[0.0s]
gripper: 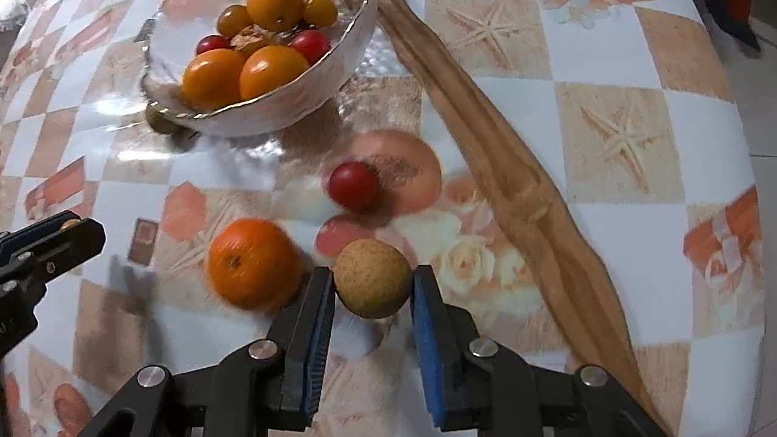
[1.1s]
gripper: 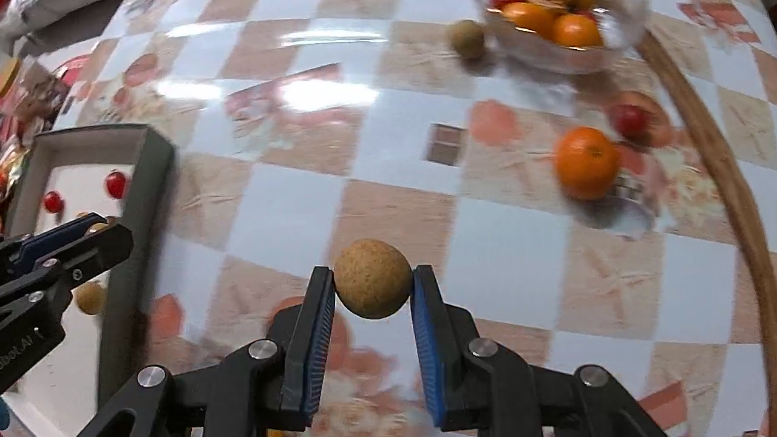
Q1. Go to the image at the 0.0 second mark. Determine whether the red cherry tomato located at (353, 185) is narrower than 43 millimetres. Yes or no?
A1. yes

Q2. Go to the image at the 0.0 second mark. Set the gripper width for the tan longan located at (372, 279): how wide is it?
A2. around 26 millimetres

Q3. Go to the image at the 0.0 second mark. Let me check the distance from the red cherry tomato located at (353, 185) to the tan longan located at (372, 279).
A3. around 49 millimetres

